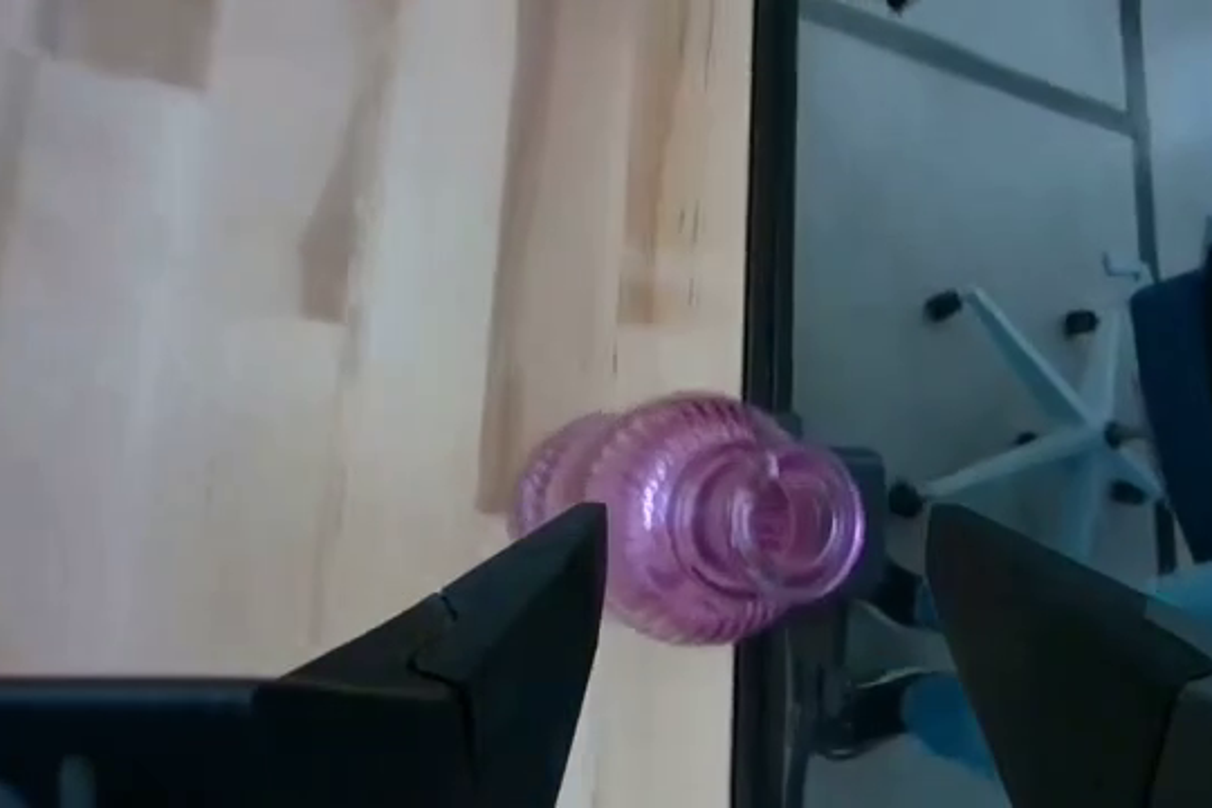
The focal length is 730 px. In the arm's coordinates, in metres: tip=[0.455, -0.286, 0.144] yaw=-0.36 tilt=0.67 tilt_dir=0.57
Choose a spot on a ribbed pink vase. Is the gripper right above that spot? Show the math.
Ribbed pink vase: pixel (735, 503)
Where the gripper would land: (656, 538)
Gap right in the image ≈ 0.016 m
Gap up in the image ≈ 0.007 m
Image right, in the arm's axes = (cos(yaw), sin(yaw)) = (cos(-0.36), sin(-0.36)) = (0.936, -0.352)
Image up, in the arm's axes = (-sin(yaw), cos(yaw)) = (0.352, 0.936)
Move = gap right * image right + gap up * image up = 0.016 * (0.936, -0.352) + 0.007 * (0.352, 0.936) = (0.017, 0.001) m
Target = tip + move = (0.455, -0.286) + (0.017, 0.001) = (0.472, -0.285) m
Distance to move = sqrt(0.017^2 + 0.001^2) = 0.017 m
Lined up (within 0.02 m)? 0.017 < 0.02, so yes
